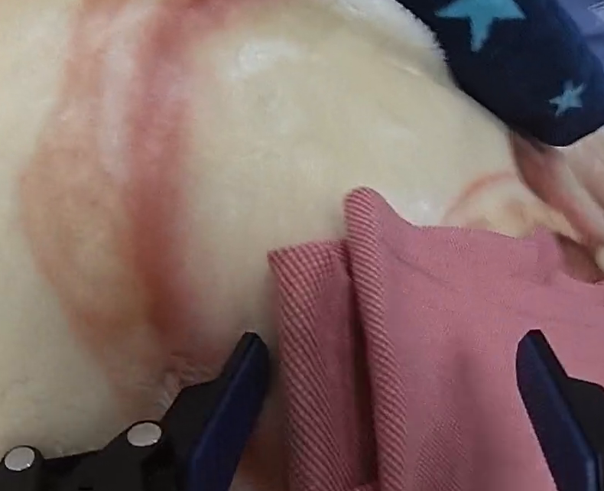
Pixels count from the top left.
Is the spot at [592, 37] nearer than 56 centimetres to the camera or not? Nope
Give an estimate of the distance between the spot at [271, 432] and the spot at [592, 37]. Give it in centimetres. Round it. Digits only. 116
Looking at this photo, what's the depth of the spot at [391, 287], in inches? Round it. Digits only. 5
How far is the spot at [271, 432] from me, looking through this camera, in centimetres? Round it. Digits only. 11
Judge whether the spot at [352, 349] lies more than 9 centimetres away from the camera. Yep
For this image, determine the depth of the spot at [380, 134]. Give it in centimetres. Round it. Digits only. 18
